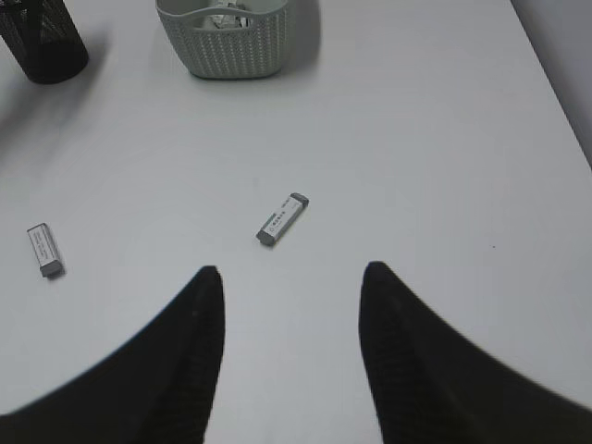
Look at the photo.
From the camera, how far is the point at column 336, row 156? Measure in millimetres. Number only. 460
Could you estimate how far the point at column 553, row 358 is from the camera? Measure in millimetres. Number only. 337
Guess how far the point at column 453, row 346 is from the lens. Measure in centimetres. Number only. 8.0
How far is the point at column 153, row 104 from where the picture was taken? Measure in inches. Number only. 20.4
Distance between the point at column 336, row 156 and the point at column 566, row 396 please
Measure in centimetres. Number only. 27.5
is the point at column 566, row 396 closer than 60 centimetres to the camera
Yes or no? Yes.
